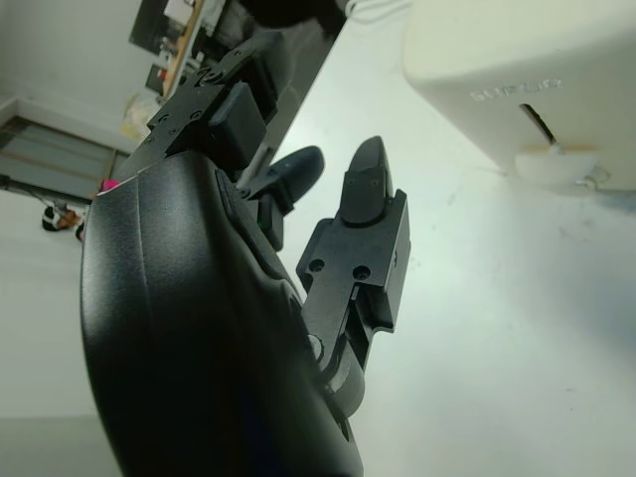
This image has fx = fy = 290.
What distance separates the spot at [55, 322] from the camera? Roughly 175 cm from the viewpoint.
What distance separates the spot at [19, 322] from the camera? Roughly 165 cm from the viewpoint.
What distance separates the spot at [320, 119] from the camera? Roughly 45 cm from the viewpoint.
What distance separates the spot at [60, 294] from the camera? Roughly 183 cm from the viewpoint.
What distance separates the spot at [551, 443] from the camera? Roughly 19 cm from the viewpoint.
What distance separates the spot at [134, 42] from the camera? Roughly 235 cm from the viewpoint.
